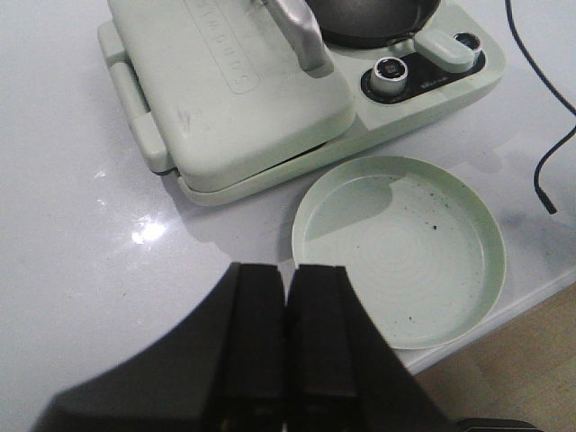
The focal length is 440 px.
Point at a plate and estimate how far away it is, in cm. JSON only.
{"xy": [412, 234], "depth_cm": 41.1}
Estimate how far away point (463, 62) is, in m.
0.39
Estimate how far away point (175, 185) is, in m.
0.45
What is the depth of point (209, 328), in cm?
8.2
